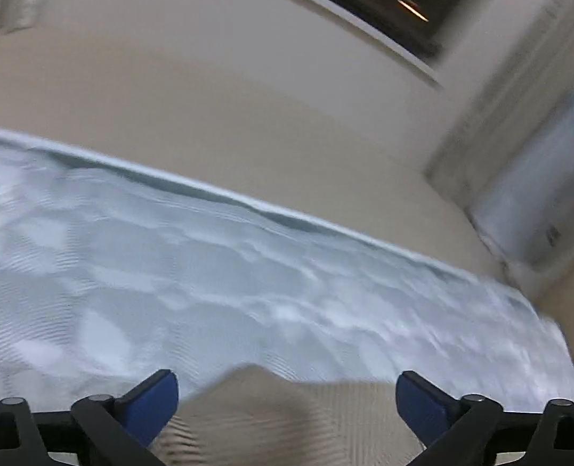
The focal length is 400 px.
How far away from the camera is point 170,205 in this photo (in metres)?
0.350

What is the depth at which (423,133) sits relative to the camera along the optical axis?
4.635 ft

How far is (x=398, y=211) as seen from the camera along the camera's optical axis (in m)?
1.054

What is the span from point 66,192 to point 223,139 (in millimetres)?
561

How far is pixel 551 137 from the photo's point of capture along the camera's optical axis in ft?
4.038

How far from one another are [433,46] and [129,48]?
3.220 feet

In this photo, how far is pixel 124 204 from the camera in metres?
0.316

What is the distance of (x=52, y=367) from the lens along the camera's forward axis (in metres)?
0.184

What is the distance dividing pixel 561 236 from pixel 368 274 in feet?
4.263

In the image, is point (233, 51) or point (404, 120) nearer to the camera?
point (233, 51)

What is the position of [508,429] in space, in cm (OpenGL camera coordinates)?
(5.4, -4.5, -7.7)

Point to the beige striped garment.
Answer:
(284, 439)

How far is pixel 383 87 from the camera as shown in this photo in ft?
4.155

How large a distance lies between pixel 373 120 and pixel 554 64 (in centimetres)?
74.1

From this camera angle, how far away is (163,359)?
0.229 meters

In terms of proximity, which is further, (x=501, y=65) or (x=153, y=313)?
(x=501, y=65)

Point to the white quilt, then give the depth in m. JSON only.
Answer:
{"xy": [123, 274], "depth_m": 0.262}

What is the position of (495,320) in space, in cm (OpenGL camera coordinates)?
(31.2, -12.3, -53.0)
